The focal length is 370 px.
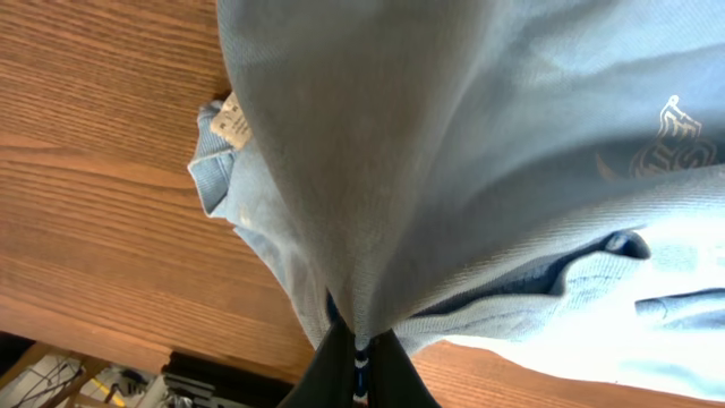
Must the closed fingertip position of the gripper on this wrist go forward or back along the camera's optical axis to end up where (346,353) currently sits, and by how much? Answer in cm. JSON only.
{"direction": "back", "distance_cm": 2.2}

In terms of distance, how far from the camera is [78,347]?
36.7cm

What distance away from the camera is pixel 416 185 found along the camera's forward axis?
0.518ft

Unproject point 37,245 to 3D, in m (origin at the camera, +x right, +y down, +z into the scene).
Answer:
(-0.250, 0.031, 0.278)

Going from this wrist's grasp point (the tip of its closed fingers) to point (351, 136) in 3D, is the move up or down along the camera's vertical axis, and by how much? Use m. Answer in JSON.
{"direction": "up", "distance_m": 0.062}

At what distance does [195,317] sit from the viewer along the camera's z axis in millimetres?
292

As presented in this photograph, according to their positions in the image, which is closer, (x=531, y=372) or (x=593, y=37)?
(x=593, y=37)

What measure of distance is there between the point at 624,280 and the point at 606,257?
0.74 inches

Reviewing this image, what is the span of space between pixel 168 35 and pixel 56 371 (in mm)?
2592

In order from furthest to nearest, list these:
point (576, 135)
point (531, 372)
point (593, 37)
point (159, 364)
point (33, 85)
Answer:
point (159, 364) → point (531, 372) → point (33, 85) → point (576, 135) → point (593, 37)

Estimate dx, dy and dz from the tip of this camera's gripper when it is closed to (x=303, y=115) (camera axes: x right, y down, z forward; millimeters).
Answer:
(-25, -71, 58)

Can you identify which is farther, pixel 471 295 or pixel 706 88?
pixel 471 295

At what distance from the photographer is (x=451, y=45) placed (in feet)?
0.448

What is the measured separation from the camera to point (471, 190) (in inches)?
6.61

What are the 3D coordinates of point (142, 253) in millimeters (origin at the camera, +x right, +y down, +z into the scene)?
(-157, 34, 257)

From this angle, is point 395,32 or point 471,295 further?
point 471,295

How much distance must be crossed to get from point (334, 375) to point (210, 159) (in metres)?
0.155

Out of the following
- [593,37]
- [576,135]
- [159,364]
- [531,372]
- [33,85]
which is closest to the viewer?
[593,37]

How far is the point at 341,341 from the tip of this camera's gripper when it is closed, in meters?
0.019

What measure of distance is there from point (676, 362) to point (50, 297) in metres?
0.474

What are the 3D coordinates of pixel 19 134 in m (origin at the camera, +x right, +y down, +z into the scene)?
(-0.203, -0.042, 0.214)

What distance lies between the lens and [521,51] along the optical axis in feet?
0.461

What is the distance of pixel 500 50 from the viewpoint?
141 mm

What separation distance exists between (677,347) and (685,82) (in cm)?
15.5

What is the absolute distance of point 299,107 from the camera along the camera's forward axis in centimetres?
15.4

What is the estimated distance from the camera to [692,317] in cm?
19.4

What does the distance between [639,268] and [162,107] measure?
0.249m
